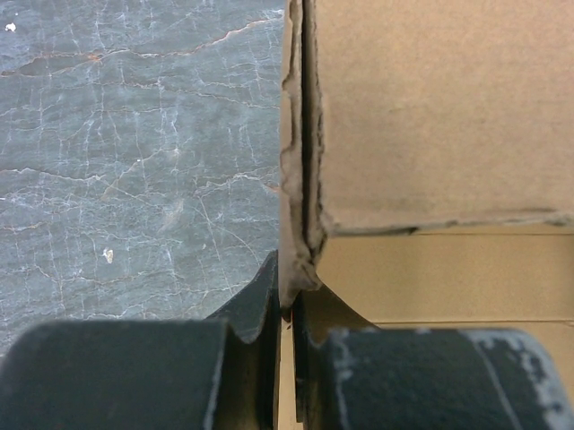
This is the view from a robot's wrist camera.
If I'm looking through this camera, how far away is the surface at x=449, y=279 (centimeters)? 23.2 centimeters or so.
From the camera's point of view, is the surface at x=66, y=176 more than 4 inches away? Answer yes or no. yes
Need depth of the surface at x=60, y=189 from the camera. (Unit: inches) Close to 9.7 inches.
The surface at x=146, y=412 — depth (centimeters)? Close to 3.0 centimeters.
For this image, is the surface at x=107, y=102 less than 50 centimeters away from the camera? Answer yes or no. yes
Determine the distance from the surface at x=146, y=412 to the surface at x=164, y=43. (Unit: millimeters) Best guess: 302 millimeters.
